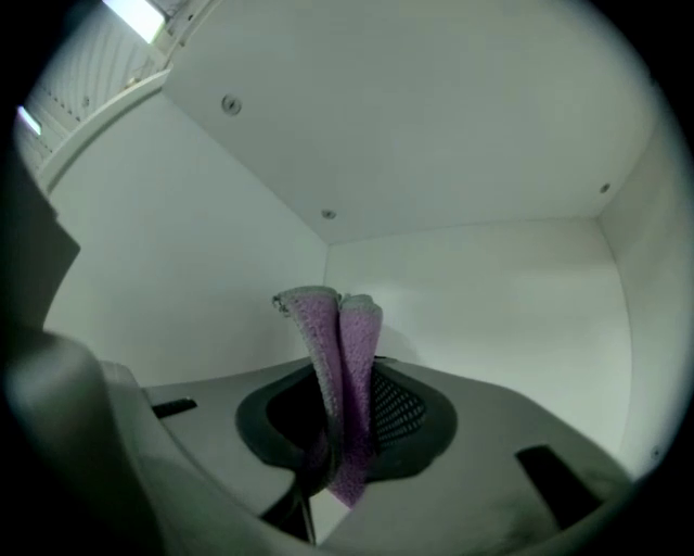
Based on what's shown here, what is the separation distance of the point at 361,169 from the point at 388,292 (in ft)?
0.393

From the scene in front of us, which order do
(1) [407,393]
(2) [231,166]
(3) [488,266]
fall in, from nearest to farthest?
(1) [407,393] < (2) [231,166] < (3) [488,266]

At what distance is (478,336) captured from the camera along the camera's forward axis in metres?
0.116

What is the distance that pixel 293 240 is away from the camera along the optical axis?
0.170 m

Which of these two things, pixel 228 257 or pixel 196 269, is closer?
pixel 196 269

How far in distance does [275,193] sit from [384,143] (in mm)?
112

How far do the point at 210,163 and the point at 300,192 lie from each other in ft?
0.277

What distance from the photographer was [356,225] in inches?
7.40

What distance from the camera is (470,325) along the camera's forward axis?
122 mm

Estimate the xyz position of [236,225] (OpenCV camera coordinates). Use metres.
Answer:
(-0.087, -0.040, 0.112)

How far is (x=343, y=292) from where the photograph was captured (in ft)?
0.637

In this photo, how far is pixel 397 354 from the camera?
0.468ft

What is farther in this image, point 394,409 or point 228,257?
point 228,257

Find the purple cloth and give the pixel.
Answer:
[341,369]

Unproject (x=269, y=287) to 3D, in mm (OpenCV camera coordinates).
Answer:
(-69, 10, 137)

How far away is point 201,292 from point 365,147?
0.502 ft

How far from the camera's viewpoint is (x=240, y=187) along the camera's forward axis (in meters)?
0.113

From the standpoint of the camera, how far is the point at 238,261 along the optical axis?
11.1 centimetres
